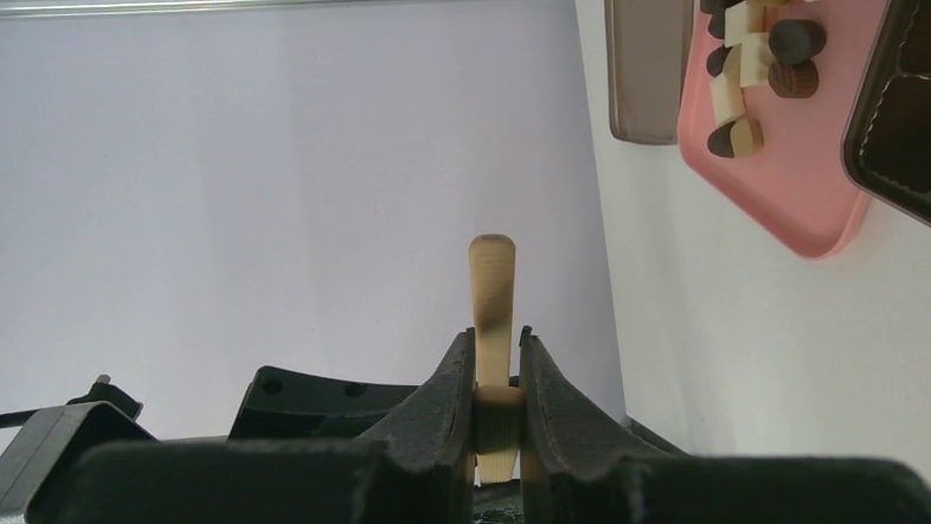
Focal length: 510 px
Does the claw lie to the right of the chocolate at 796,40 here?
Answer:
No.
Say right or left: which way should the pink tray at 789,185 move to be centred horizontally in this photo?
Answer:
Left.
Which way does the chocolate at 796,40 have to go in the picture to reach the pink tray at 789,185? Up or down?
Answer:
Down.
